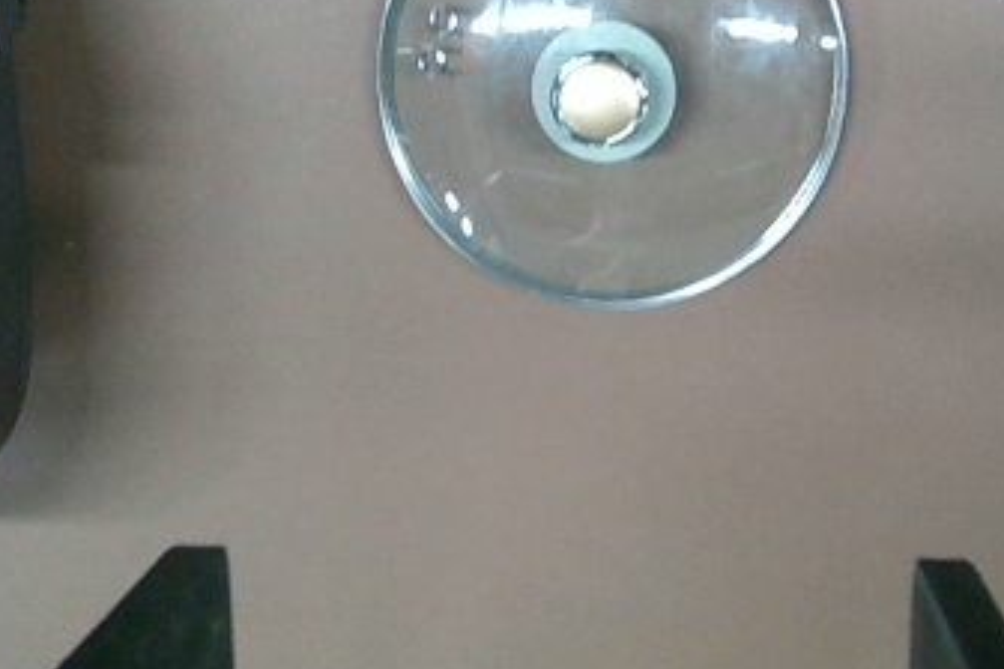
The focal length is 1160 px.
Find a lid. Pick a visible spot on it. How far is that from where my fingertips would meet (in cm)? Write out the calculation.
Where the fingertips would meet: pixel (573, 620), depth ≈ 16.4 cm
Lid: pixel (614, 49), depth ≈ 54.7 cm
Forward = object depth - fingertip depth = 54.7 - 16.4 = 38.3 cm
Right of the fingertips ≈ -0.5 cm
Down from the fingertips ≈ -12.5 cm
Total distance = √(forward² + right² + down²) = √(38.3² + (-0.5)² + (-12.5)²) = 40.3 cm
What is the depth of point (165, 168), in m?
0.61
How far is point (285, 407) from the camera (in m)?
0.64
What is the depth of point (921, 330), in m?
0.62
